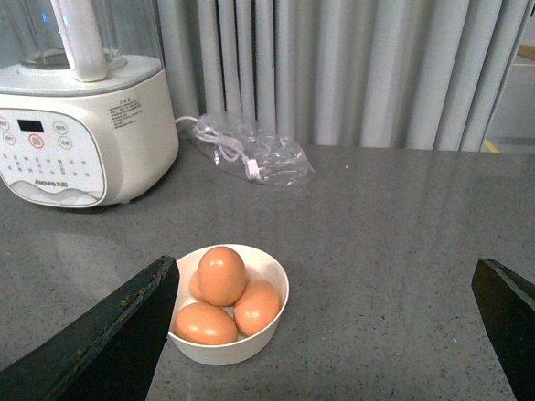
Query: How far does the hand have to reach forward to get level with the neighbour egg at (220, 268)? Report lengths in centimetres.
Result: Roughly 15.6 centimetres ahead of the tips.
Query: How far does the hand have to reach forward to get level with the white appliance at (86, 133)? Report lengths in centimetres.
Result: Roughly 31.8 centimetres ahead of the tips.
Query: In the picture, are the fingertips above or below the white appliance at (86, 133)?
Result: In the picture, the fingertips are below the white appliance at (86, 133).
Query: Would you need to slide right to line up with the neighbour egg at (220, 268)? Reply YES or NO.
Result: NO.
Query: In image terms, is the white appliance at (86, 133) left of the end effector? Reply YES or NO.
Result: YES.
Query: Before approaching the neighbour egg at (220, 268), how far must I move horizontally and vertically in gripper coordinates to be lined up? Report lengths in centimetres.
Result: Aligning the claw with the neighbour egg at (220, 268) in gripper coordinates takes 6.6 centimetres left and 14.4 centimetres down.
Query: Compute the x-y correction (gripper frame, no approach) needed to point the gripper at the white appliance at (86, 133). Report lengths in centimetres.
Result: It's 24.5 centimetres left and 8.8 centimetres down in the gripper's frame.
